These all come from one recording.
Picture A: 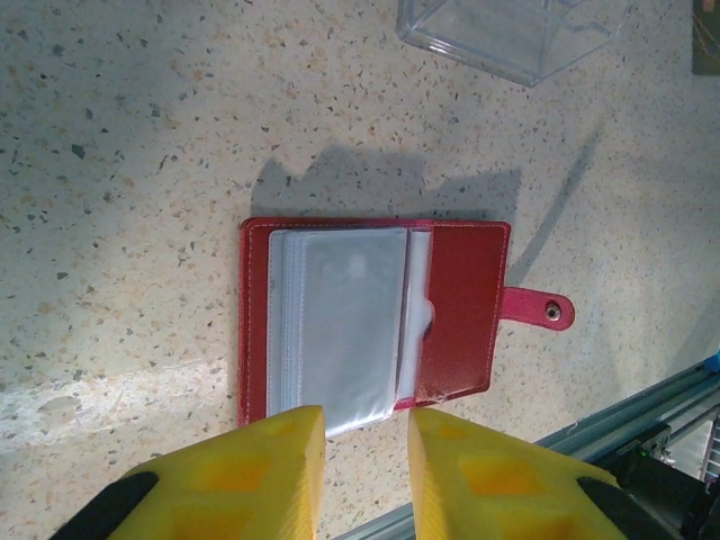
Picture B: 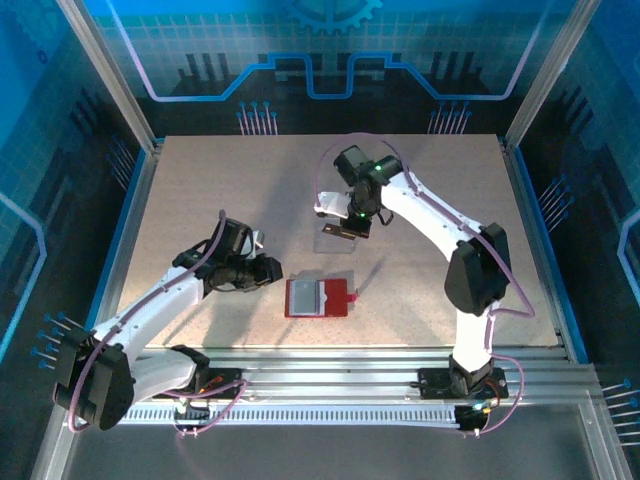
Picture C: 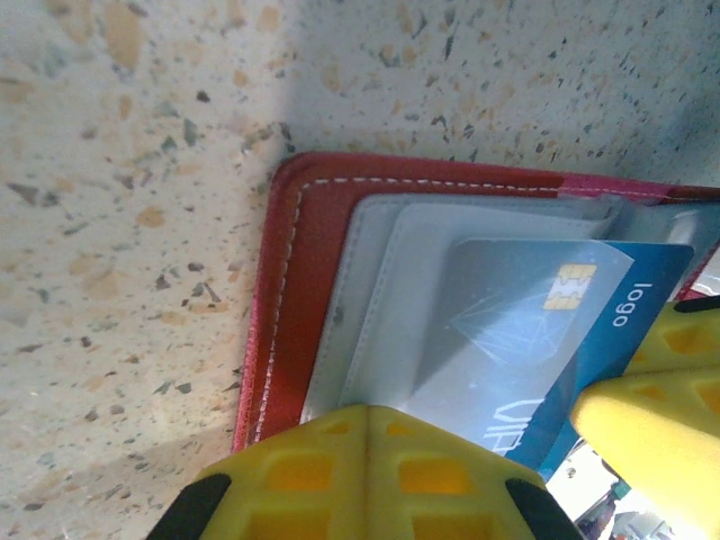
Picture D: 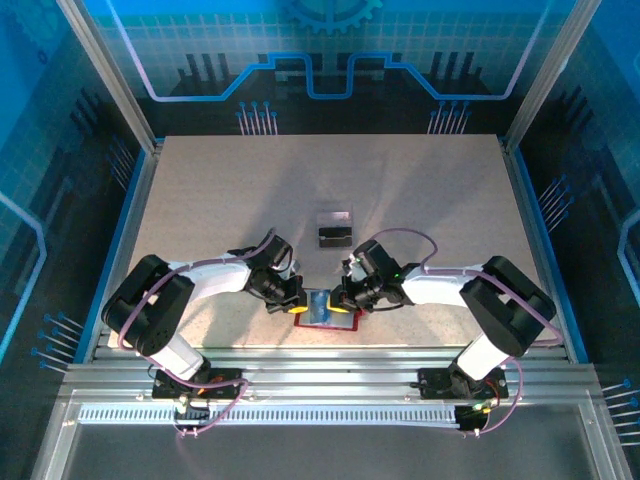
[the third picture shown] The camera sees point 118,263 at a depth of 0.05 meters.
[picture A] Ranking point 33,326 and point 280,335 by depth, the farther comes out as point 280,335.
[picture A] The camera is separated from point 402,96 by 0.20 meters.
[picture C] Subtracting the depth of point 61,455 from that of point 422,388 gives 0.03 meters.
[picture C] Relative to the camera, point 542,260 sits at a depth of 0.09 meters.
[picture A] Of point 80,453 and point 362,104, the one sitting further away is point 362,104.
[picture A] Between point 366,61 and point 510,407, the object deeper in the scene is point 510,407.
